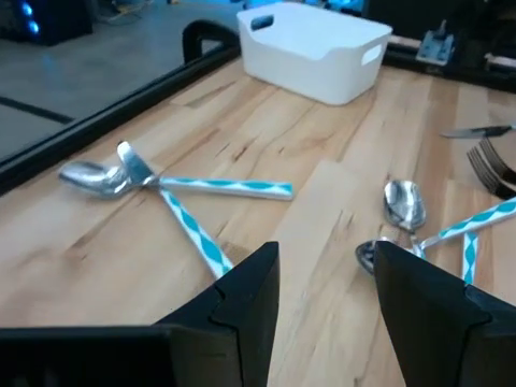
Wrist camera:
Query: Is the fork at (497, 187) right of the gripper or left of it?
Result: right
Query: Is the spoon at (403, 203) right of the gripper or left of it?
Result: right
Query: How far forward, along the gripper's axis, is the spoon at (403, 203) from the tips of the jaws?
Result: 18.9 cm
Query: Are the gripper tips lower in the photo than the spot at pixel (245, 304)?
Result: no
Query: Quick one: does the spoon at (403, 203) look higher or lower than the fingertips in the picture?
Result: higher
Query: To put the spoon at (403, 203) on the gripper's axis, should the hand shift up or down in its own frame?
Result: down
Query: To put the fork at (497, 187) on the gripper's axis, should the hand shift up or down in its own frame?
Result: down
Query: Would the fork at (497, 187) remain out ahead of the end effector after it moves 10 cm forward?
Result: yes
